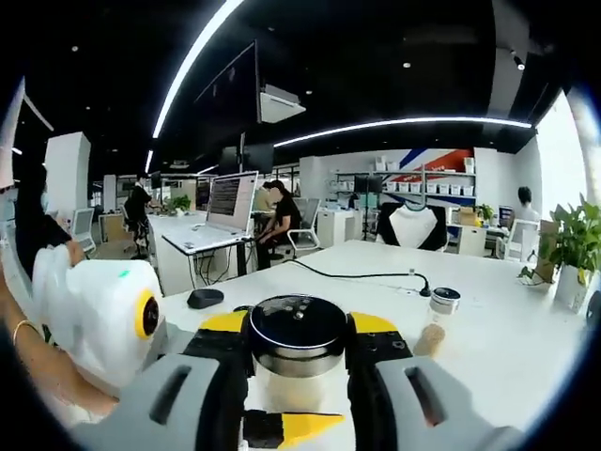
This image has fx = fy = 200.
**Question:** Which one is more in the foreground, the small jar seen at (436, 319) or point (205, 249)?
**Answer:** the small jar seen at (436, 319)

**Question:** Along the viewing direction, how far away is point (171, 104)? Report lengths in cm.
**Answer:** 220 cm

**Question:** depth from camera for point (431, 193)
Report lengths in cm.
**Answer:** 389 cm

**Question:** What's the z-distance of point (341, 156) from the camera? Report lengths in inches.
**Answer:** 222 in

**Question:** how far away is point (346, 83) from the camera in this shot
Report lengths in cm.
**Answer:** 246 cm

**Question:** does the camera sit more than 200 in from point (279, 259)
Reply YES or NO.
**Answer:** NO

